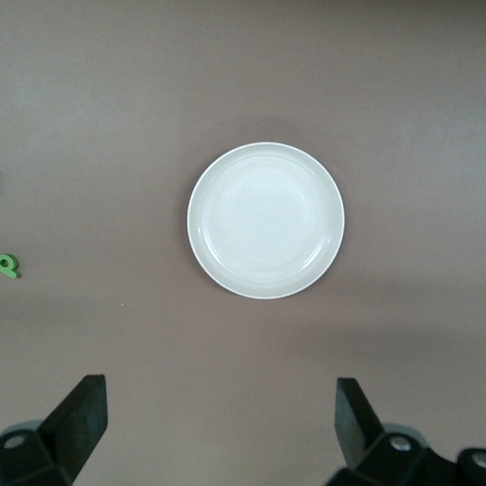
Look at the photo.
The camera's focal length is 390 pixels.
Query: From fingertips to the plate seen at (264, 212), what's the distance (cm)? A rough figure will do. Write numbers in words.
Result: Thirty-six centimetres.
